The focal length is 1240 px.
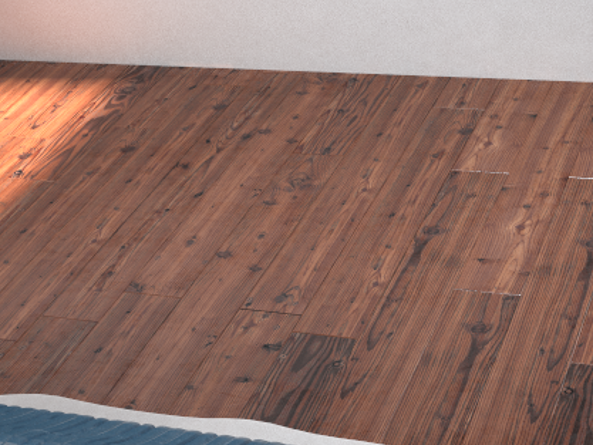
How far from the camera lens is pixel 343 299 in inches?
95.6

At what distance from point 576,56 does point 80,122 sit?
1.28 metres

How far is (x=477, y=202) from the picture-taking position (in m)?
2.61

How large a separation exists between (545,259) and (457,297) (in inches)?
7.8

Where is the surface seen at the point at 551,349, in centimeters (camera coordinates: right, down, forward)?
(45, 22, 219)

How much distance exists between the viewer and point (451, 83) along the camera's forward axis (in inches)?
121

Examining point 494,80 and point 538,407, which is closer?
point 538,407

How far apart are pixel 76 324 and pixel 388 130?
0.87m

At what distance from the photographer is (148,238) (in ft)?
9.00

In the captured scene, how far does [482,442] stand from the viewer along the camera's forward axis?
203 centimetres

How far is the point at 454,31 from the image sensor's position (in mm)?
3031

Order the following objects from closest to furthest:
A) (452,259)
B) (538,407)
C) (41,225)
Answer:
(538,407) < (452,259) < (41,225)

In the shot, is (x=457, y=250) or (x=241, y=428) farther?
(x=457, y=250)

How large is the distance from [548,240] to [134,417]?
2.81ft

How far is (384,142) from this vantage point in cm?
289

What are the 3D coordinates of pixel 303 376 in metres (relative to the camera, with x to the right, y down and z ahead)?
(0.02, 0.27, 2.26)

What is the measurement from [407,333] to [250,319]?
1.04 feet

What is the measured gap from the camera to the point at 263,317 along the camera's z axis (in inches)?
95.6

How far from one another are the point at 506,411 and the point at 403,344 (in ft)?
0.88

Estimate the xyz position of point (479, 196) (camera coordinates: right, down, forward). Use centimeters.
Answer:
(39, -5, 263)

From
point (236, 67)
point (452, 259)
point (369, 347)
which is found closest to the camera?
point (369, 347)

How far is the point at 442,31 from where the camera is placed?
3.04 m

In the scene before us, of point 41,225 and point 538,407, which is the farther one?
point 41,225
